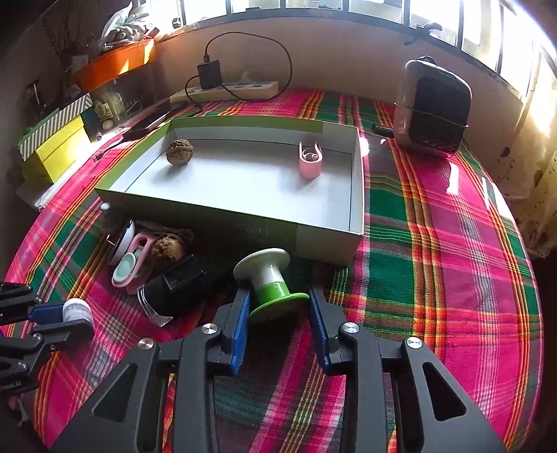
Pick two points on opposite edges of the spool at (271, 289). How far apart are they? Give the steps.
Physical size ≈ 3.6 cm
Opposite edges: (257, 251), (282, 315)
Size in pixels = √((282 − 257)² + (315 − 251)²) = 69 px
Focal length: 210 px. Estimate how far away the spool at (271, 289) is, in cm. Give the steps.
Depth = focal length × physical size / size in pixels = 210 × 3.6 / 69 = 11.0 cm
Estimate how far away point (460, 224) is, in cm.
15.8
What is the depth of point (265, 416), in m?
0.08
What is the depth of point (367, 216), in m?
0.17
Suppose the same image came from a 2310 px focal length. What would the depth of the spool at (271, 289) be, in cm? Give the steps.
Depth = focal length × physical size / size in pixels = 2310 × 3.6 / 69 = 120.5 cm
